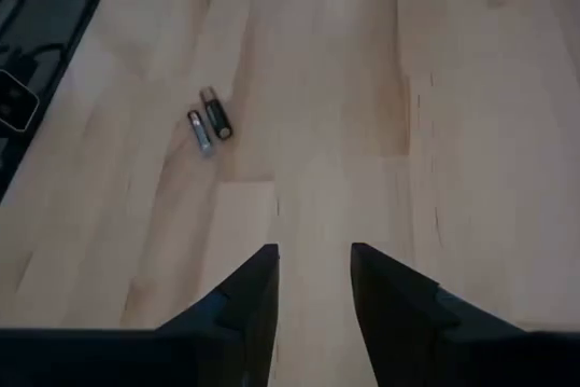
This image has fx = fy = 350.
In the pointing direction, the distance still to close between the jaws and the small battery at (194, 114) is 19.4 centimeters.
The horizontal and vertical correction to target the small battery at (194, 114) is 7.9 centimeters to the left and 1.7 centimeters up.
